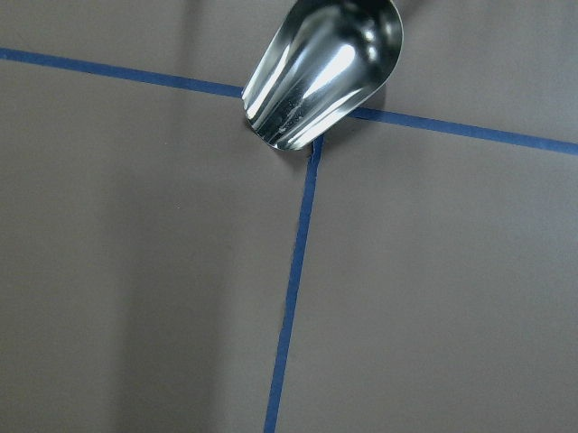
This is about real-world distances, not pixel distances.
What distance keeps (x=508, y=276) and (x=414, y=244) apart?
0.090 metres

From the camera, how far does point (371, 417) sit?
0.375 m

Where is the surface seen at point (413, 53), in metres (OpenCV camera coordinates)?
(0.111, -0.146, 0.376)

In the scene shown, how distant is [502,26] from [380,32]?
12.4 cm

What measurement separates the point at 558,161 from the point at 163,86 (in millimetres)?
363

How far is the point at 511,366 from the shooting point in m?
0.377

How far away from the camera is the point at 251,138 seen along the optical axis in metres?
0.374

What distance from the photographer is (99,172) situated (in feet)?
1.220

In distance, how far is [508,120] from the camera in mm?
377

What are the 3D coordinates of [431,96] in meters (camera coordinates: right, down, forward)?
(0.127, -0.107, 0.376)

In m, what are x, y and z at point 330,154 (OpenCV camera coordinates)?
(0.037, -0.054, 0.375)

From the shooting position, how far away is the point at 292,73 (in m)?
0.351

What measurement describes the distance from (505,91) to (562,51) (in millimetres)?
64

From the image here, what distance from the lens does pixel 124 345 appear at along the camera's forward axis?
1.220 ft

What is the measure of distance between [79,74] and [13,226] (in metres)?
0.148

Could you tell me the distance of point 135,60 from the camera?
0.372 m

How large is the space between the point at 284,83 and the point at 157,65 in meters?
0.118

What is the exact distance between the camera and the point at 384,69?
1.126 feet
